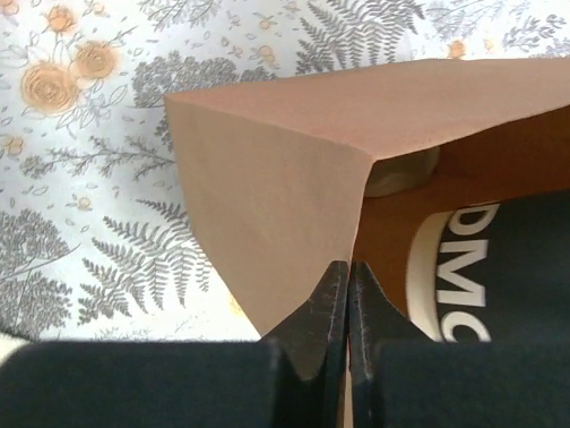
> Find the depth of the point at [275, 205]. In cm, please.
19 cm.
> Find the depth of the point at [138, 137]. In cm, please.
43 cm.
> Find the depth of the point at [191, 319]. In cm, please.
45 cm.
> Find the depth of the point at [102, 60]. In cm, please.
42 cm.
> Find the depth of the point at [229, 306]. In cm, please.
46 cm.
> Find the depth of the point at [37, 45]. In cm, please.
41 cm.
